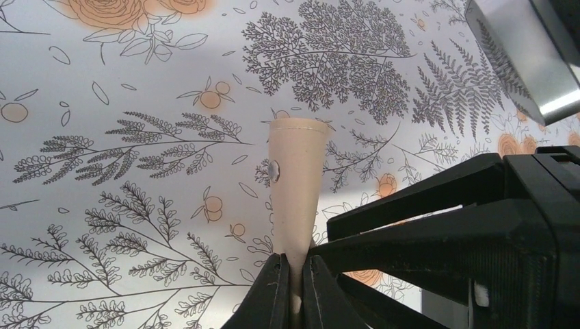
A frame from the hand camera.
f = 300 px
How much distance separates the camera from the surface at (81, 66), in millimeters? In camera coordinates, the surface at (81, 66) has a depth of 147mm.
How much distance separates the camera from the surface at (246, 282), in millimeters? In camera coordinates, the surface at (246, 282) has a depth of 165mm.
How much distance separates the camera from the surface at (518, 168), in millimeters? In camera coordinates, the surface at (518, 168) has a depth of 99mm.
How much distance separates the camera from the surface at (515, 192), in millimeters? In camera coordinates, the surface at (515, 192) has a depth of 97mm.
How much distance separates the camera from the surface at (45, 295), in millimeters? In camera coordinates, the surface at (45, 295) has a depth of 127mm.
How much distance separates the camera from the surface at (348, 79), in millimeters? In camera coordinates, the surface at (348, 79) has a depth of 222mm.
